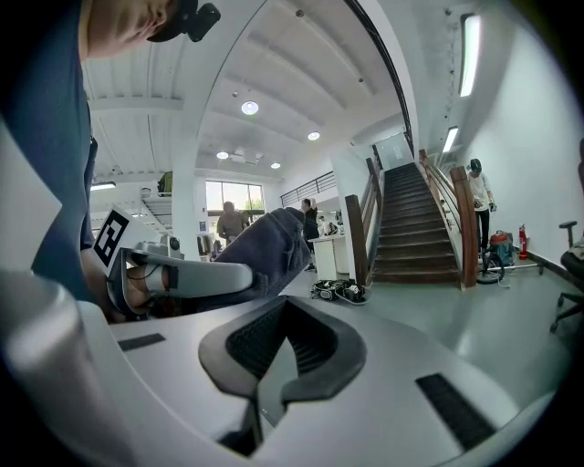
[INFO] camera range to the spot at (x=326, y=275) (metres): 2.009
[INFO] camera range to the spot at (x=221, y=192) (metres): 6.878
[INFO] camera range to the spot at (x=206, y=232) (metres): 5.974
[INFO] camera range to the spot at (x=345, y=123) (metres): 5.149
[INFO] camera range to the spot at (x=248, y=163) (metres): 7.033
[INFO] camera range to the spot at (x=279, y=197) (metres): 9.032
